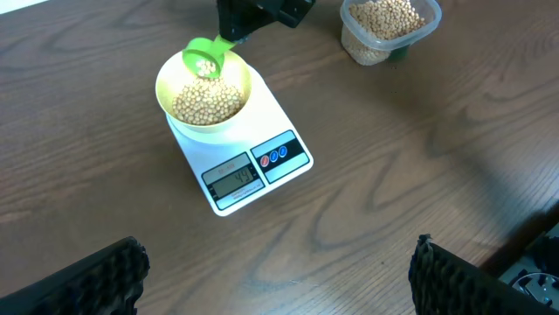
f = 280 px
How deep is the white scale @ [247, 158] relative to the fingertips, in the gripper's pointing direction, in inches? 10.7 in
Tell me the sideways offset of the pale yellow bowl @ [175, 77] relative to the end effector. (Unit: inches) 5.5 in to the left
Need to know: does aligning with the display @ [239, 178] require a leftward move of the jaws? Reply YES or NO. YES
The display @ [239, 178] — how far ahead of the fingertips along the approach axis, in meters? 0.253 m
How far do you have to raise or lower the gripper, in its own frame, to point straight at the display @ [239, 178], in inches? 4.6 in down
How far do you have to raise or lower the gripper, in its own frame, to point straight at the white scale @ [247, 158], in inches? 3.8 in down
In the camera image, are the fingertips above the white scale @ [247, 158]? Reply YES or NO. NO
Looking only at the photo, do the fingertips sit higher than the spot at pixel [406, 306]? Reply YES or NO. YES
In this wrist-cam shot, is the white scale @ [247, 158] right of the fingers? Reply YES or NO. NO
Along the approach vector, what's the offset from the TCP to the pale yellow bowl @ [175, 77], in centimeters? 31.3 cm
